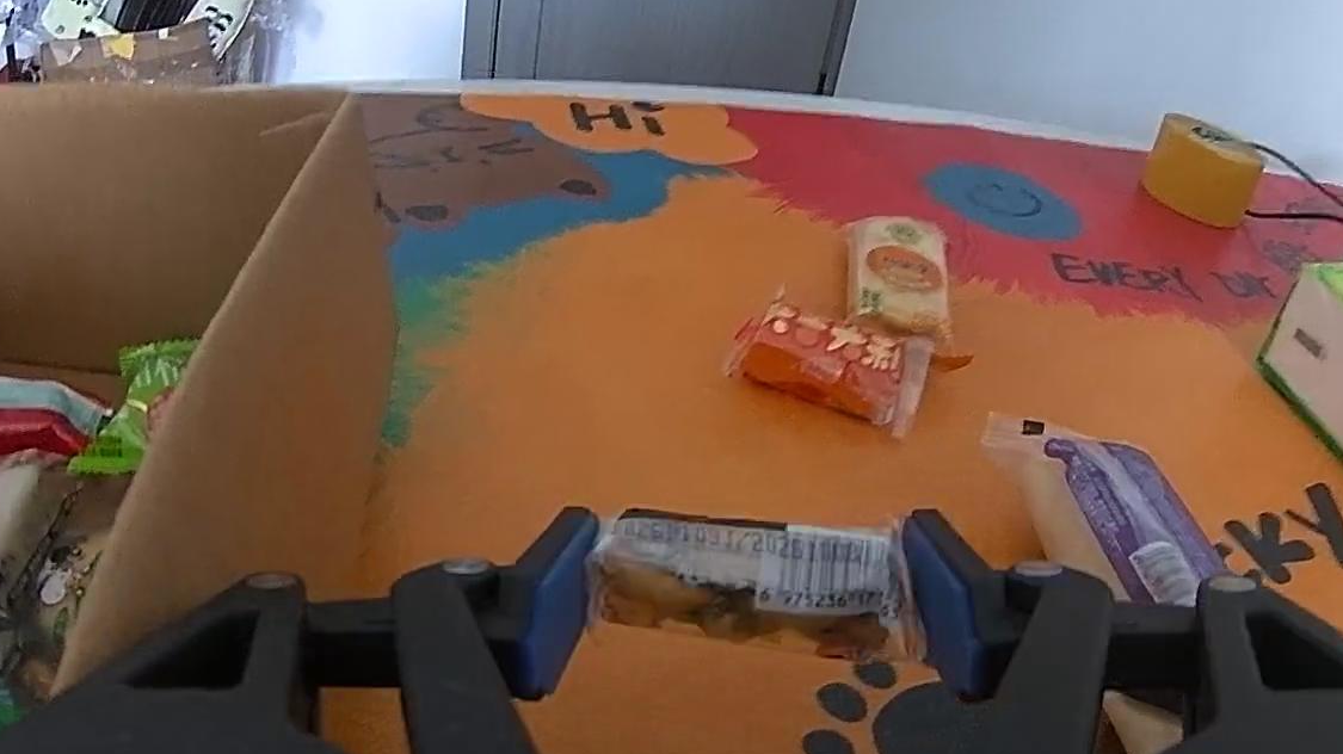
Question: To be at the cardboard box at (288,284), must the orange snack pack at (831,362) go farther from the camera or closer to it?
a) closer b) farther
Answer: a

Question: Which direction, right or left, gets the cardboard box at (288,284) over to the orange snack pack at (831,362)?
a) right b) left
Answer: a

Question: Horizontally in the photo, is the path from the cardboard box at (288,284) to the yellow tape roll at (1201,171) to the right or to the left?
a) left b) right
Answer: b

